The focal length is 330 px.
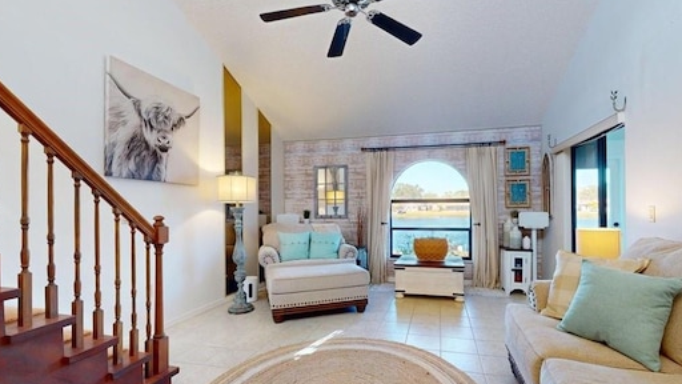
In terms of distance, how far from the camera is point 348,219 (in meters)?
5.35

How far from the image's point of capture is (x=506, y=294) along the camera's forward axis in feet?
13.6

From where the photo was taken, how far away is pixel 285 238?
4060mm

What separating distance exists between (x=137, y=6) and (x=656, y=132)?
4314mm

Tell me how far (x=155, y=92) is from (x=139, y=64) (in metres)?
0.25

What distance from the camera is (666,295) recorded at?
4.67 ft

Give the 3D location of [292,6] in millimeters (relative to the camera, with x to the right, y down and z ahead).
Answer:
(-456, -1816, 3394)

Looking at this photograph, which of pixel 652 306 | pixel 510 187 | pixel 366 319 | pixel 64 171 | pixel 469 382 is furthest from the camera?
pixel 510 187

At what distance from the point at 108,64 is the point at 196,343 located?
2391 mm

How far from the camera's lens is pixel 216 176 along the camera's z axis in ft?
13.1

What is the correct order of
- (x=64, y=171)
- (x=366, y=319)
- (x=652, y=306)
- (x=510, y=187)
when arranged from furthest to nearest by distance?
(x=510, y=187), (x=366, y=319), (x=64, y=171), (x=652, y=306)

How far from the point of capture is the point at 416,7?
324 centimetres

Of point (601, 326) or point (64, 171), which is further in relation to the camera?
point (64, 171)

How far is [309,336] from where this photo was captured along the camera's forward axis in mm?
2953

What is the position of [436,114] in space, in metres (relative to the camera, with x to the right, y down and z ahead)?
(1.35, -1.08, 4.60)

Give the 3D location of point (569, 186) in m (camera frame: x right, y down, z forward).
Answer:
(2.79, -0.07, 3.85)

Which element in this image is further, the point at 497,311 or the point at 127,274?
the point at 497,311

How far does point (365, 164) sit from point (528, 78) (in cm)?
248

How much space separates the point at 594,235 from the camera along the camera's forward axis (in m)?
2.45

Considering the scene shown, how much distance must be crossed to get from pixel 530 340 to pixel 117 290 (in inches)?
89.8

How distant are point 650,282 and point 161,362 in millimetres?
2742

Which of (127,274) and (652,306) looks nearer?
(652,306)

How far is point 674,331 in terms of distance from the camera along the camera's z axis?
4.59 feet
